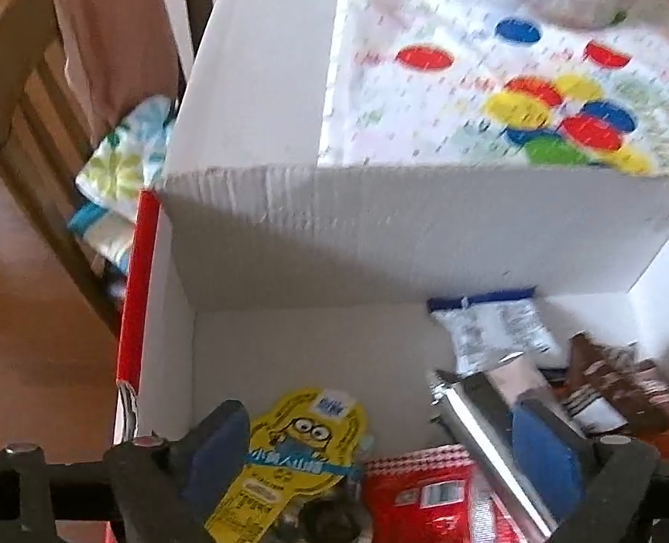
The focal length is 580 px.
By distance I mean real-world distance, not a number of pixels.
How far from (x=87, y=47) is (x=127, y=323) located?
53.8 cm

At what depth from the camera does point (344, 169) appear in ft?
0.826

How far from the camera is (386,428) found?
11.71 inches

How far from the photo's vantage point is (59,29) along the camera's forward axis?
1.873 ft

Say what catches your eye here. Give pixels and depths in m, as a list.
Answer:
- white cardboard box (420, 220): 0.280 m
- balloon-print cloth (543, 83): 0.462 m
- long silver foil bar (488, 438): 0.224 m
- red packet (428, 516): 0.242 m
- brown wrapper (612, 384): 0.228 m
- blue-white packet (493, 326): 0.303 m

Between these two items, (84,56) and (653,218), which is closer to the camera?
(653,218)

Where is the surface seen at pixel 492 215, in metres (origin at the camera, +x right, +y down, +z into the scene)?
(0.078, -0.028, 0.280)

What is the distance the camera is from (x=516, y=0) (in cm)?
51.1

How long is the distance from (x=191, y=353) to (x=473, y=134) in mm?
258

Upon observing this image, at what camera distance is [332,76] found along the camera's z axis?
0.448 meters

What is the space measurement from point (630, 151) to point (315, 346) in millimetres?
301

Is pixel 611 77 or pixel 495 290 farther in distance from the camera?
pixel 611 77

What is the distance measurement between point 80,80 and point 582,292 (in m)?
0.597

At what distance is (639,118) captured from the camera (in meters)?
0.444

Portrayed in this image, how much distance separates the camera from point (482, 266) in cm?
31.4

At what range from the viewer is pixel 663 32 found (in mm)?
524

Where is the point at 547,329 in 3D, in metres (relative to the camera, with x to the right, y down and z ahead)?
(0.126, 0.035, 0.329)
